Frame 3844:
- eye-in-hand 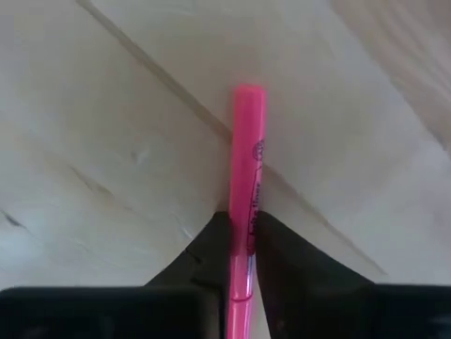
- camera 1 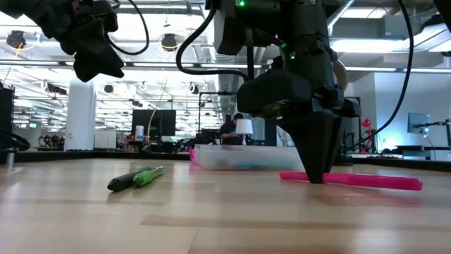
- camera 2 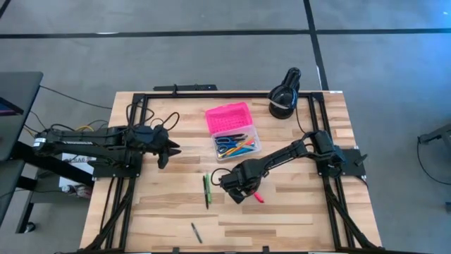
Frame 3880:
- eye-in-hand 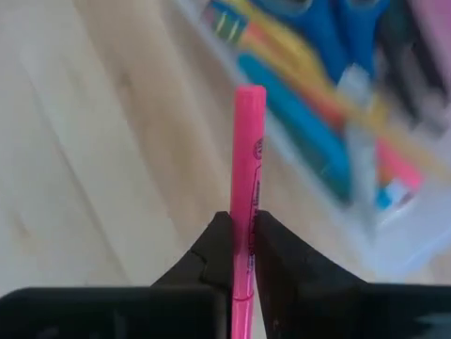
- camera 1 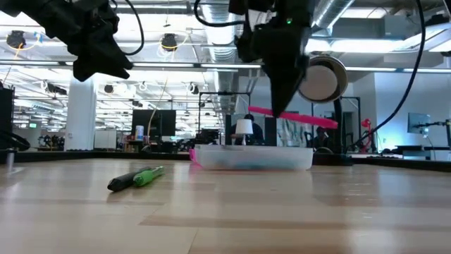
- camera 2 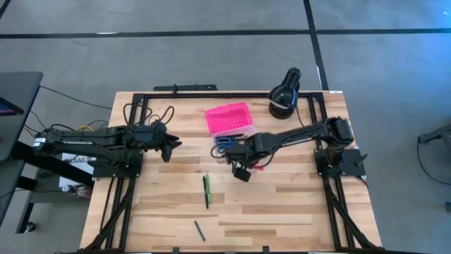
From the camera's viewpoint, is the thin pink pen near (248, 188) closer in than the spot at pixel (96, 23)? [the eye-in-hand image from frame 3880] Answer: Yes
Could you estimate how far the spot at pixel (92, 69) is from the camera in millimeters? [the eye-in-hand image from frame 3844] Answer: 76
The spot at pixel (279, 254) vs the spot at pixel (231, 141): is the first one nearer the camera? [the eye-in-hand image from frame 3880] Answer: Yes
